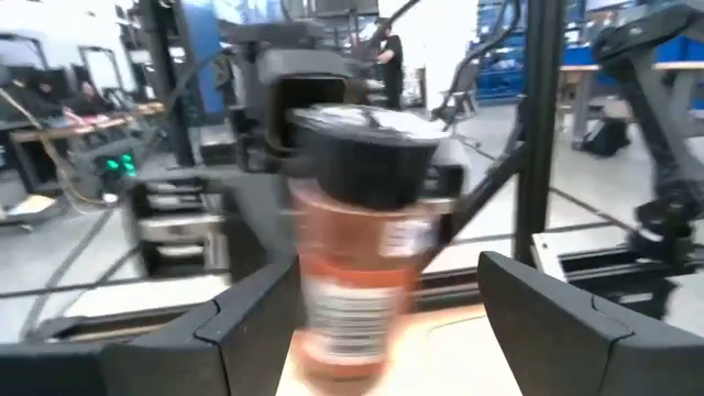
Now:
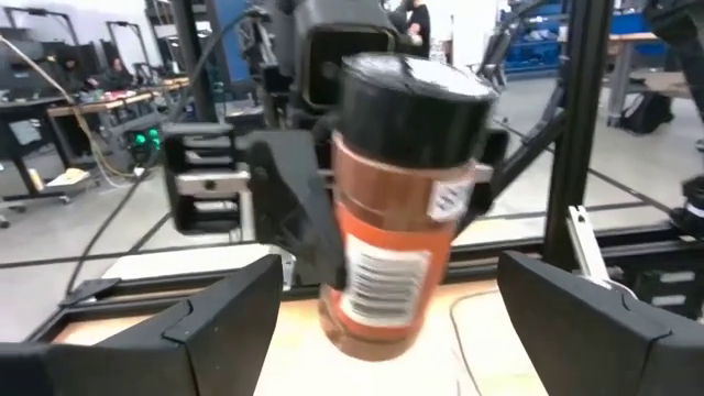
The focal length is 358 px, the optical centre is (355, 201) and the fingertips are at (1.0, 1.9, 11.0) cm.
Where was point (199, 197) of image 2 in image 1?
[164, 242]
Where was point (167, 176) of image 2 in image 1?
[132, 220]
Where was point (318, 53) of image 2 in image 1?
[282, 100]
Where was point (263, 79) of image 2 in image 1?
[232, 119]
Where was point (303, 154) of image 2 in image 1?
[271, 197]
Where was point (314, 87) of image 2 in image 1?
[279, 131]
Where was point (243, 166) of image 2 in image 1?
[211, 210]
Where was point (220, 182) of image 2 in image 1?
[186, 226]
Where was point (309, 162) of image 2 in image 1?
[278, 204]
